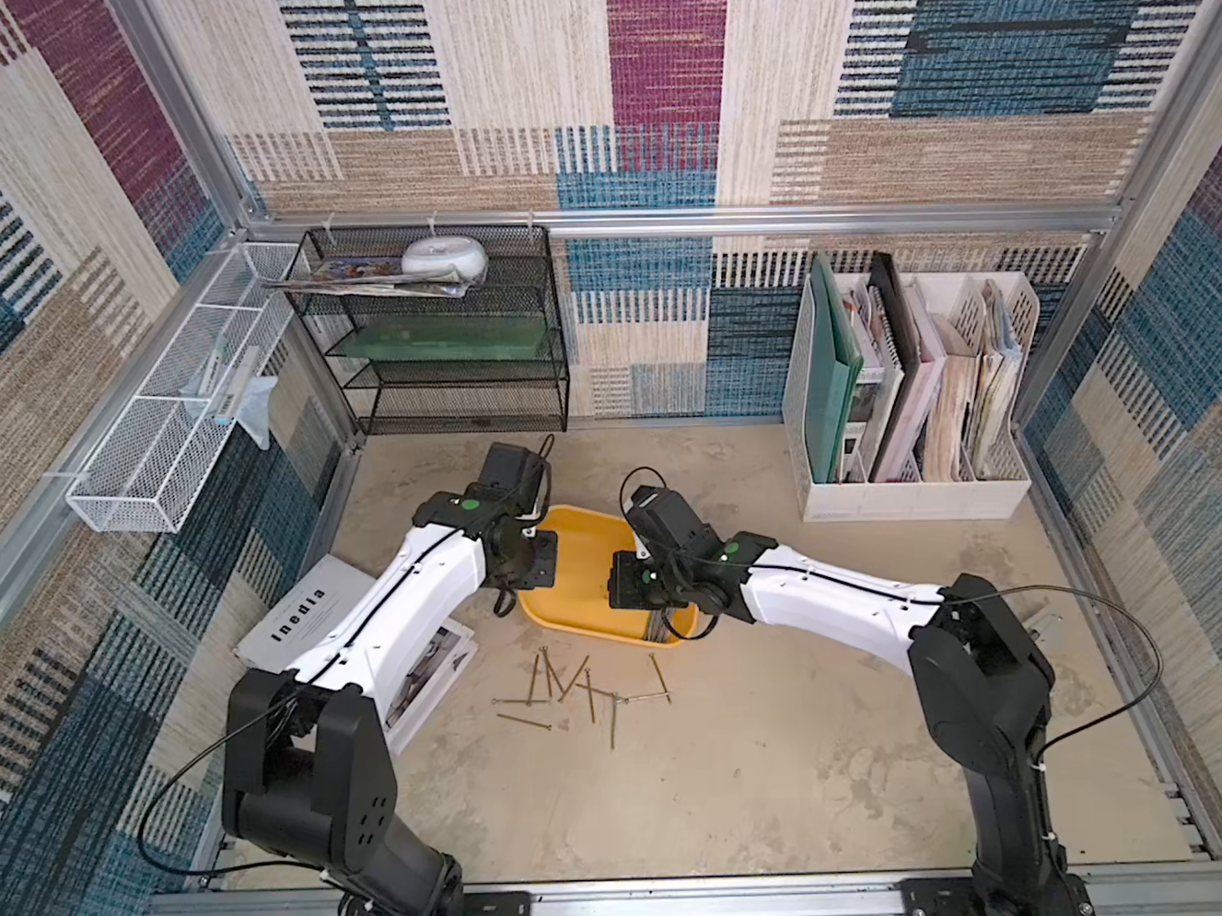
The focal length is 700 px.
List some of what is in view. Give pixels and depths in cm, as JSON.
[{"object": "green folder", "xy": [831, 359], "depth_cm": 86.6}, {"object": "black wire mesh shelf", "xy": [422, 329], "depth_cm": 109.5}, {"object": "white file organizer box", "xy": [903, 389], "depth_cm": 90.1}, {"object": "white round object on shelf", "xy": [464, 257], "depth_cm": 90.1}, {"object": "steel nail", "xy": [513, 717], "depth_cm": 90.0}]
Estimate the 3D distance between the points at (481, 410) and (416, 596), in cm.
75.6
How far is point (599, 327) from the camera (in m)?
1.12
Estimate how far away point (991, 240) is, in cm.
101.7
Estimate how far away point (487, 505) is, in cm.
62.6
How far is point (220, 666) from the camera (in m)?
0.89
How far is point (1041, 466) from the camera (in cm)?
120.6
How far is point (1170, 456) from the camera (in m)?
0.91
